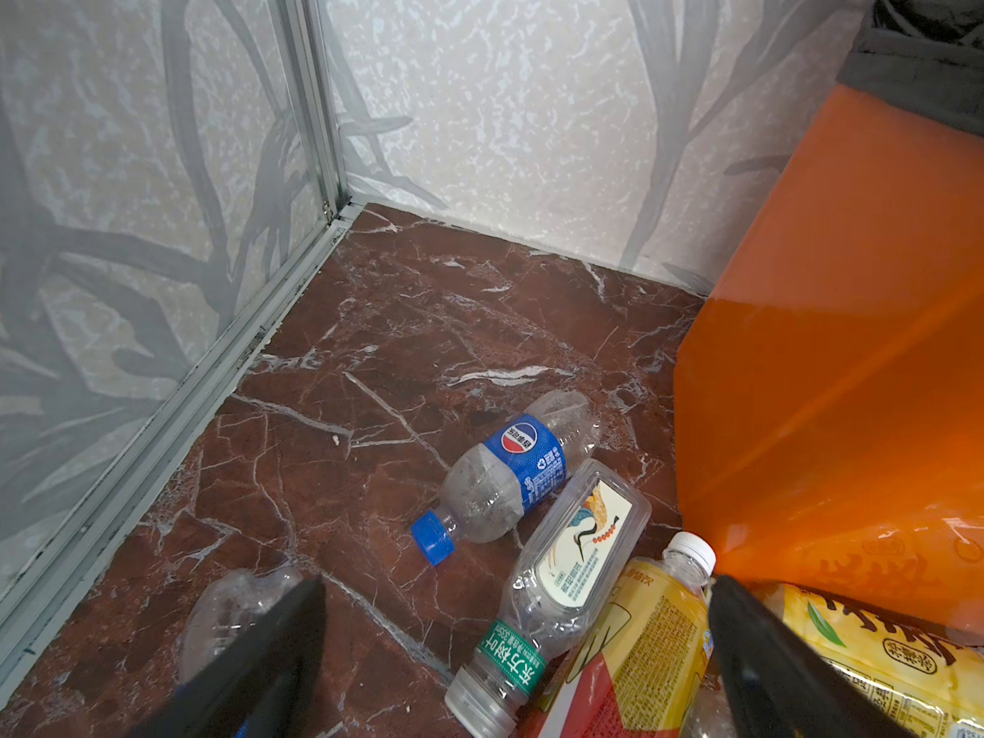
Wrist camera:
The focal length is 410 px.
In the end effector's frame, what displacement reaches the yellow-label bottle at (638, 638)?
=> 0.071 m right, 0.144 m down and 0.082 m forward in the hand's frame.
